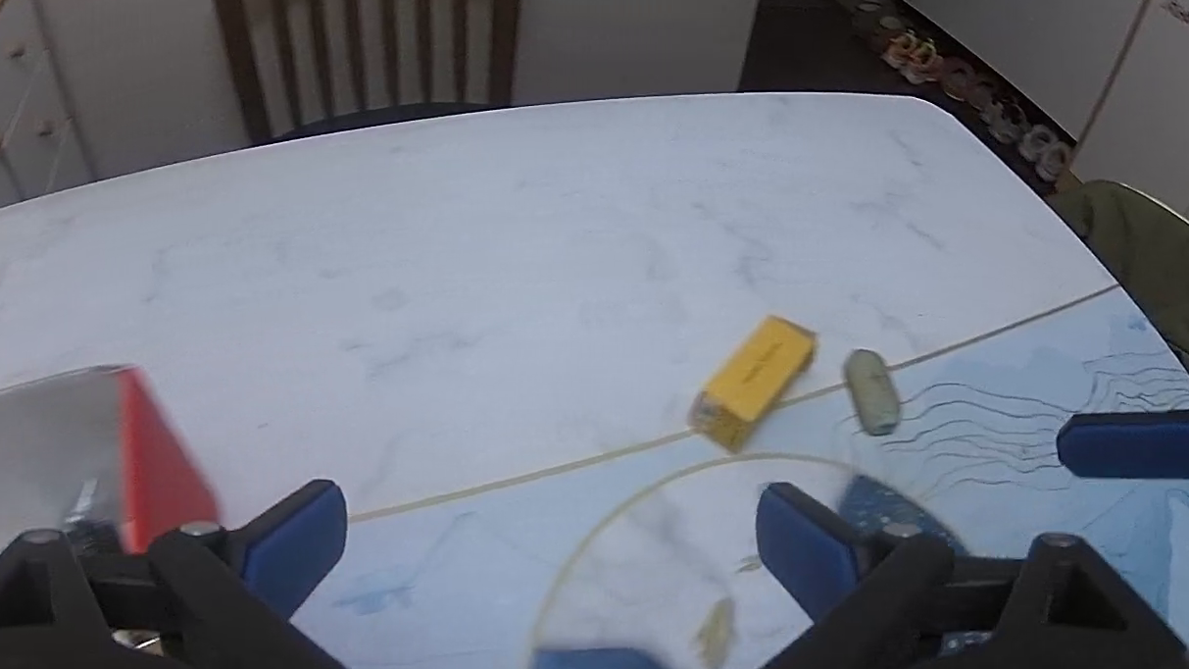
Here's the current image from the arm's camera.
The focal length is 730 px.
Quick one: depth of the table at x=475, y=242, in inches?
Roughly 17.6 inches.
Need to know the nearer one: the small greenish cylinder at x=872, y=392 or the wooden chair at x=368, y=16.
The small greenish cylinder.
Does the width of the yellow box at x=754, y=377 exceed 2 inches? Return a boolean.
False
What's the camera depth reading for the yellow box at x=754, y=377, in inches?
Roughly 13.9 inches.
